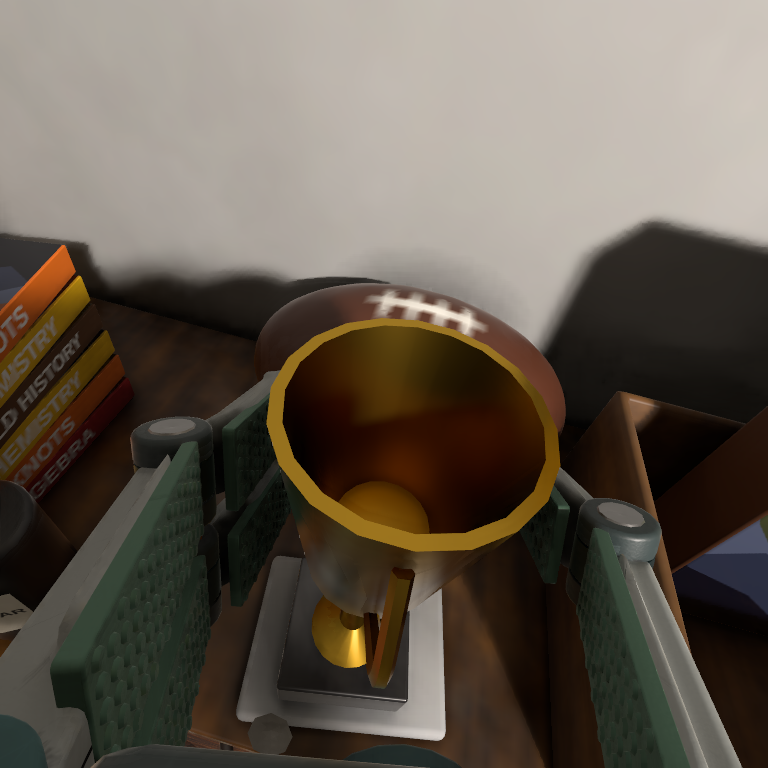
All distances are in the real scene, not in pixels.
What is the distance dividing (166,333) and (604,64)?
46.4 cm

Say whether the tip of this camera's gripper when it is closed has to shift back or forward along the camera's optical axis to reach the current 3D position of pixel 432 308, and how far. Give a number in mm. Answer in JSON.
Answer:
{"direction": "forward", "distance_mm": 144}

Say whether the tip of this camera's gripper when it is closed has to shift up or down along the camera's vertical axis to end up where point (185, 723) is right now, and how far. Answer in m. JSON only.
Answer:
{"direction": "down", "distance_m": 0.042}

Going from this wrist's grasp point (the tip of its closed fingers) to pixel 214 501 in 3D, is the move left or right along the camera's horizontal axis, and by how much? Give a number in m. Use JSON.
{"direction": "left", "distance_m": 0.053}

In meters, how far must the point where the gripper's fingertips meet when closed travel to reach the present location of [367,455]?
0.01

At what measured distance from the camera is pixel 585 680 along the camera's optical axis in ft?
0.86

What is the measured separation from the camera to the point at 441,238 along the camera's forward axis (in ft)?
1.27

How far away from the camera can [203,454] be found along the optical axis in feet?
0.38

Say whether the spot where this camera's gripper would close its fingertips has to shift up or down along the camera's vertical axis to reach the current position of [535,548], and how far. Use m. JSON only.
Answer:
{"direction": "down", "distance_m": 0.020}

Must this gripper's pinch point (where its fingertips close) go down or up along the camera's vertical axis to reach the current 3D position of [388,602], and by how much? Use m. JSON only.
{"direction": "down", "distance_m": 0.022}

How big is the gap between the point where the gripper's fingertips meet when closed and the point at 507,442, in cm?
4.8

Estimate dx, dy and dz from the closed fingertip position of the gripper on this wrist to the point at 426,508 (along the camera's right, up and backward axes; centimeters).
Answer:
(1.3, -2.0, -1.0)

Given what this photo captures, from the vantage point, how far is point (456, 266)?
403 mm

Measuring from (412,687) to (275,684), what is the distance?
3.43 inches

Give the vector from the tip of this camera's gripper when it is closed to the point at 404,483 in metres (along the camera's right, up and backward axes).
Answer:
(0.004, -0.011, -0.016)

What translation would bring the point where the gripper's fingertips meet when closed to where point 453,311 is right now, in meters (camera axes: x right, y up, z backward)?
(0.046, 0.085, -0.147)

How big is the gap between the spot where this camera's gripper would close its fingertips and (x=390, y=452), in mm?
10

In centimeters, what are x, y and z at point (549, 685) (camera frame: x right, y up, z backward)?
(11.6, -21.1, -30.5)

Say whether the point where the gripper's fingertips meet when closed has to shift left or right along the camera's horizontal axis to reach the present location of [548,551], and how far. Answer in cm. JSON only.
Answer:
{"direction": "right", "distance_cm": 4.4}

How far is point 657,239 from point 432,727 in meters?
0.39
